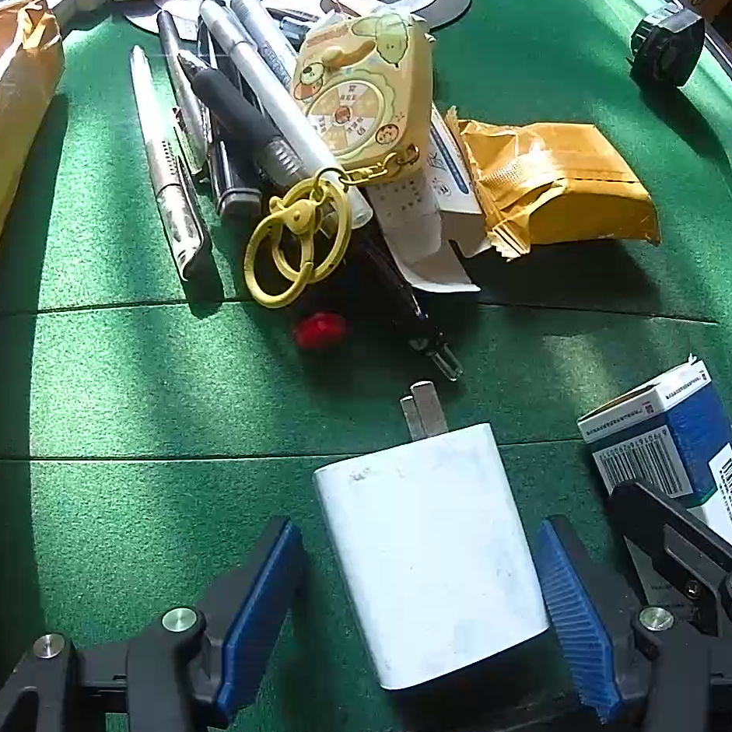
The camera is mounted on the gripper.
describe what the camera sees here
A gripper with blue-padded jaws is positioned around a white plug adapter on a green surface, with pens, a yellow keychain, small boxes and orange-yellow packaging nearby.
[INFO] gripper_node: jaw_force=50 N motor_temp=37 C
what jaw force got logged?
50 N
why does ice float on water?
Ice is less dense than liquid water because its molecules form an open crystal structure.
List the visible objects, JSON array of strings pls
["white plug adapter", "pens", "yellow keychain", "blue and white box", "orange-yellow packages", "small red object", "black object", "gripper jaws", "green surface"]
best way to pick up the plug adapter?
Grip its sides, avoid the metal prongs.
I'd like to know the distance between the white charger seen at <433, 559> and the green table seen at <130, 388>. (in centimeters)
9.9 cm
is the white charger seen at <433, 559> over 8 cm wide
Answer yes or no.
No
